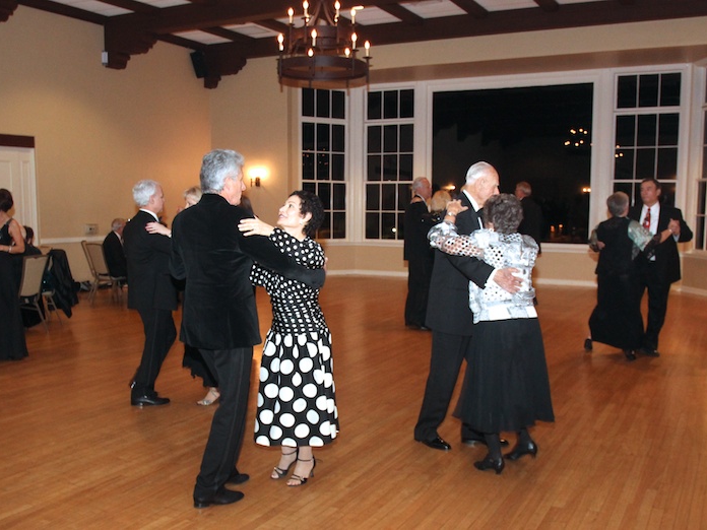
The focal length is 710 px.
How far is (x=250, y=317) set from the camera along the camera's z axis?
3.08m

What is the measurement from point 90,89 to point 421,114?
18.4 ft

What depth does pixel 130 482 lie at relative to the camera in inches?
141

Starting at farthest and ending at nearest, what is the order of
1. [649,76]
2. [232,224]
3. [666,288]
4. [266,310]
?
[649,76] > [266,310] > [666,288] > [232,224]

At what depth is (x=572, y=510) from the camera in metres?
3.24

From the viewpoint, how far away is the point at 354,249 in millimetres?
13463

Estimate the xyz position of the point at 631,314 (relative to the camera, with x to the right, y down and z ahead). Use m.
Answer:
(2.46, 0.44, 6.26)

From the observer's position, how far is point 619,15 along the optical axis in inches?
396

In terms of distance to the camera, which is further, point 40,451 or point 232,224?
point 40,451

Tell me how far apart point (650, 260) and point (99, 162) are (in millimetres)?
8420

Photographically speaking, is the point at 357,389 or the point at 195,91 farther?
the point at 195,91

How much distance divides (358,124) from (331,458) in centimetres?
1013

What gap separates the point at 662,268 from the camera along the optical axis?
6452 mm

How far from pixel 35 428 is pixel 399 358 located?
307 cm

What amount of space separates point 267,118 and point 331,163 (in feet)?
4.72

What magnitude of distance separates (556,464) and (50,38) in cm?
964

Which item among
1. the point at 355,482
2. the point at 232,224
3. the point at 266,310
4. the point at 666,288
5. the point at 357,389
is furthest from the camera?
the point at 266,310

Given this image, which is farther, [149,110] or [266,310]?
[149,110]

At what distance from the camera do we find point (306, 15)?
5746 millimetres

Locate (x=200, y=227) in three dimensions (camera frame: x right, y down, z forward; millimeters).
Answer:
(-640, -155, 2994)

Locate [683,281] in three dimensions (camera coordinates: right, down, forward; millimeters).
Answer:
(5144, 262, 11022)

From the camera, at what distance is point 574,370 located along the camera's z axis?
5949 mm

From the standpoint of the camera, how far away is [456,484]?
3.54 metres
